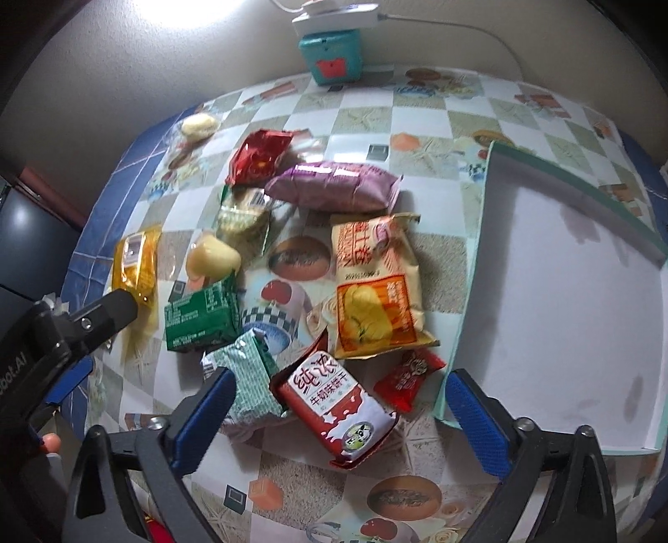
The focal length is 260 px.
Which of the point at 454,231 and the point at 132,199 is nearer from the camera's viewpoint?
the point at 454,231

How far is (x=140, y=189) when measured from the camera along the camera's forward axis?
0.311 m

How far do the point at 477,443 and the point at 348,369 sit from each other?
0.106 meters

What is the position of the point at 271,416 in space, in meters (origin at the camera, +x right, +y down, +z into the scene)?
(-0.042, 0.077, 0.146)

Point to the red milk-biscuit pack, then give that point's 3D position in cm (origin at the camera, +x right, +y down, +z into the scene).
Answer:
[334,413], at (-0.2, 6.6, 13.2)

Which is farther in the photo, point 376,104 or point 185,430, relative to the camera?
point 376,104

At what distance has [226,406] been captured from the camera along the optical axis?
9.3 centimetres

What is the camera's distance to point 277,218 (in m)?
0.219

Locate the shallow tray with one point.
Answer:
[563,301]

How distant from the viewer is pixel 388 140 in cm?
22.4

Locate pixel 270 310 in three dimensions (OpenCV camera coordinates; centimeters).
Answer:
(-5.2, 1.2, 19.4)

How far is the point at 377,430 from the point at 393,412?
16 millimetres

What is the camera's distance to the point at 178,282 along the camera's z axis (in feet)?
0.736

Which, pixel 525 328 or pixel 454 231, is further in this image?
pixel 454 231

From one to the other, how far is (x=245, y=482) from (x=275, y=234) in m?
0.211

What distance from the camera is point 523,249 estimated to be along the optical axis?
163 mm

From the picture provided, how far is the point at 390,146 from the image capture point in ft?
0.723

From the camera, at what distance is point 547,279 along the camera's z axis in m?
0.152

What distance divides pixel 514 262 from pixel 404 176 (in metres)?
0.119
